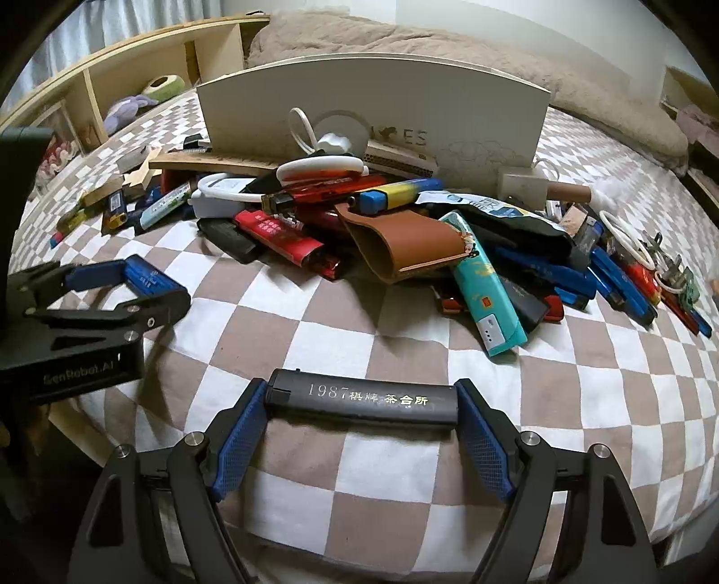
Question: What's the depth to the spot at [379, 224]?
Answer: Around 12.2 centimetres.

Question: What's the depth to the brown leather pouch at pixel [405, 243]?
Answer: Around 11.4 centimetres.

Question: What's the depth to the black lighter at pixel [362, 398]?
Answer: Around 10.5 centimetres.

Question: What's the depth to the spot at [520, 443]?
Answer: Around 6.7 centimetres.

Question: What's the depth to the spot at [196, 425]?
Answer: Around 10.4 centimetres.

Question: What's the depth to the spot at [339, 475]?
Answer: Around 9.5 centimetres.

